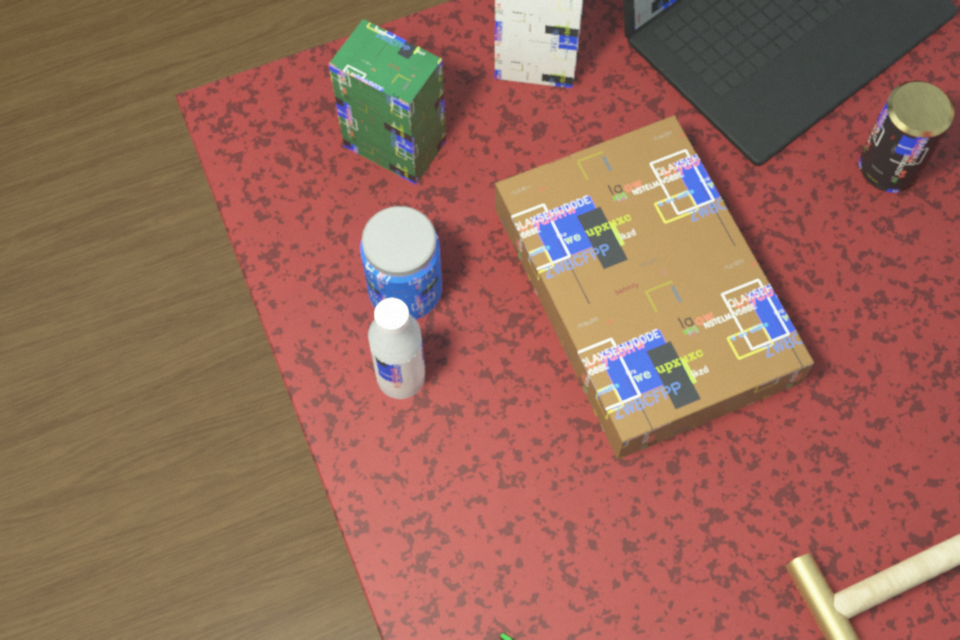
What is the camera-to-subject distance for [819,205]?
57.96 inches

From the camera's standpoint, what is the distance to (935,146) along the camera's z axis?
55.08 inches

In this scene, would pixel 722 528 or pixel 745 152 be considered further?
pixel 745 152

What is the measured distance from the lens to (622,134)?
150.8cm

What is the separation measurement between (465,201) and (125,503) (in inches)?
42.93

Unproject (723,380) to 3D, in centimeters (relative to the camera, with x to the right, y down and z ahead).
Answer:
(23.4, 5.8, 133.3)

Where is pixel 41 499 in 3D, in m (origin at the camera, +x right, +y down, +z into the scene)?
(-0.728, 0.298, 2.301)

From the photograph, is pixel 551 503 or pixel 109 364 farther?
pixel 109 364

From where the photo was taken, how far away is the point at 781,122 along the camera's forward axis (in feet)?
4.919

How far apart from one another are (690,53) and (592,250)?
29.4 cm

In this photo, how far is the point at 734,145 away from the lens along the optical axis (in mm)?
1497

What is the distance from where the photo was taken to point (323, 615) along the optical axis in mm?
2223

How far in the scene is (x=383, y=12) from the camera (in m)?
2.687

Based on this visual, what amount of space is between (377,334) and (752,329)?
0.369 m

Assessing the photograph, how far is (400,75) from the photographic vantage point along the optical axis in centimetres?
135.0

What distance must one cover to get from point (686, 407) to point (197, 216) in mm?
1410

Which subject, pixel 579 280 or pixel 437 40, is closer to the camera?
pixel 579 280
